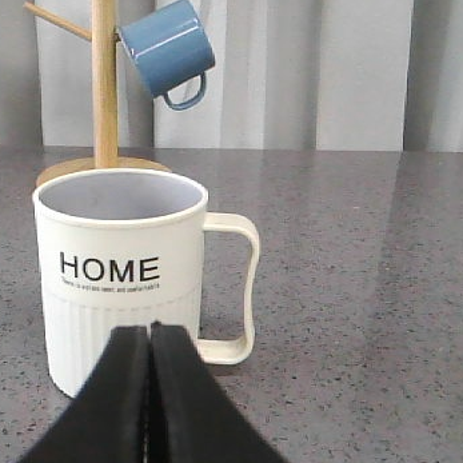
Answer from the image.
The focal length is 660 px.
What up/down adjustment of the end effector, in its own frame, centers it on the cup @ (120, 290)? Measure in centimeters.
6.0 down
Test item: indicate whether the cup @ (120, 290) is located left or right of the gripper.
left
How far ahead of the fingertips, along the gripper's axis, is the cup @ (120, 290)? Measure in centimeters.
15.8
